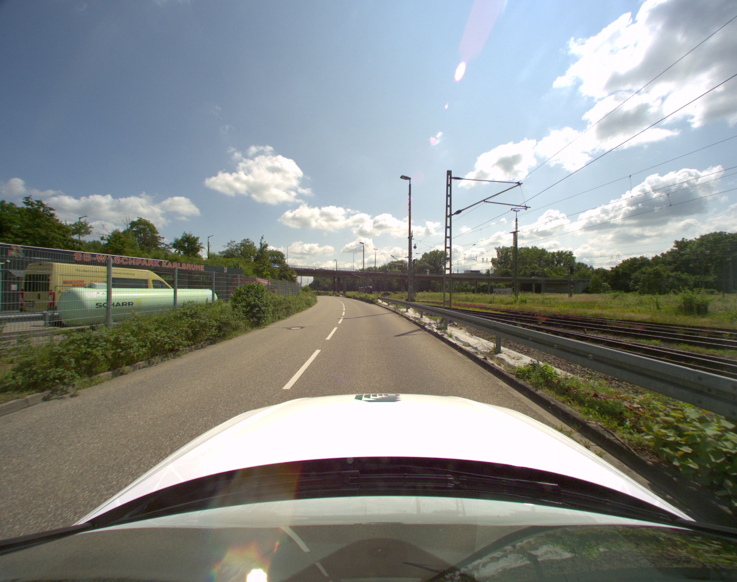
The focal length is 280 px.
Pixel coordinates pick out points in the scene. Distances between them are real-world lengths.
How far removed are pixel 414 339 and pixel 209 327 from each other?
6186 mm

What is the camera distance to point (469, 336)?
9.03 meters

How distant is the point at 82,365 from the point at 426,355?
21.0ft

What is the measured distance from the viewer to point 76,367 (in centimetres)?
462

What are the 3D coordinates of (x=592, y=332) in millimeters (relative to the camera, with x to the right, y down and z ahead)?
(9063, 1782, 11406)

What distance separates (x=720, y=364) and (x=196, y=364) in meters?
11.7

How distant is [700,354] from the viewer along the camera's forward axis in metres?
7.04

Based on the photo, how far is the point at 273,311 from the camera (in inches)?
576

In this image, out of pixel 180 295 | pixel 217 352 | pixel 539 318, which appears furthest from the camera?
pixel 539 318

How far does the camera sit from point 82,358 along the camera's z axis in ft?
15.5

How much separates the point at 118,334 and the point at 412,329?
328 inches

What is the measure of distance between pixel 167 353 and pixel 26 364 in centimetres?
209

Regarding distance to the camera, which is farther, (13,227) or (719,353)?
(13,227)

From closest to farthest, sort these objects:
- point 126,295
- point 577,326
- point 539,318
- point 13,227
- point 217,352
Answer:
point 217,352, point 126,295, point 577,326, point 539,318, point 13,227

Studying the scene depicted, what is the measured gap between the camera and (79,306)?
341 inches

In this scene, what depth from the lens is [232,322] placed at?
944 cm

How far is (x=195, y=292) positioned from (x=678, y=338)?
745 inches

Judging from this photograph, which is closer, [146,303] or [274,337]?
[274,337]

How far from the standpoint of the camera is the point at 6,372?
4.49 metres

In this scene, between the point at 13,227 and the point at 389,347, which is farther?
the point at 13,227

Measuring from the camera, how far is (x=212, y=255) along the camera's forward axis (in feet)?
201

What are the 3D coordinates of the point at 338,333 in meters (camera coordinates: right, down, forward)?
(-1.27, 1.56, 9.86)

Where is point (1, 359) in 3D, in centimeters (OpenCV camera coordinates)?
(-668, 124, 495)
